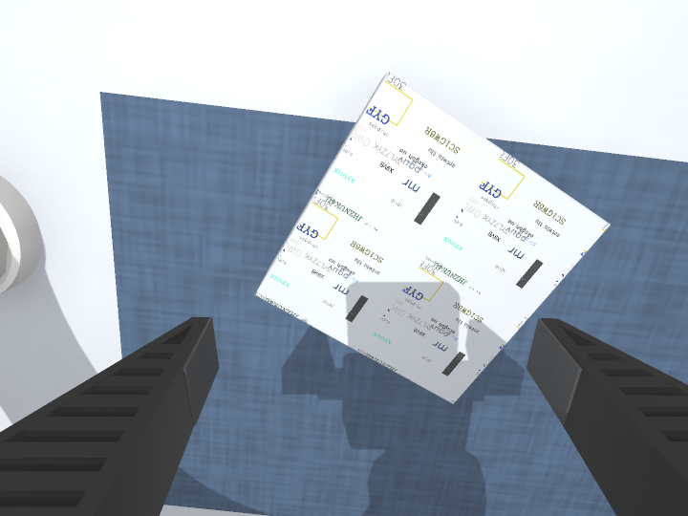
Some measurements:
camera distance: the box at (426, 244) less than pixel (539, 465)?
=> Yep
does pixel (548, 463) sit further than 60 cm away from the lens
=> Nope
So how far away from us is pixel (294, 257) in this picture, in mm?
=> 217 mm, roughly.
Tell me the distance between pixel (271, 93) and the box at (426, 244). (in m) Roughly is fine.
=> I get 0.12 m.
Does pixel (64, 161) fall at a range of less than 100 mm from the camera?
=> Nope
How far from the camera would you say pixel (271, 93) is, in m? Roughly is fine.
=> Maybe 0.24 m.
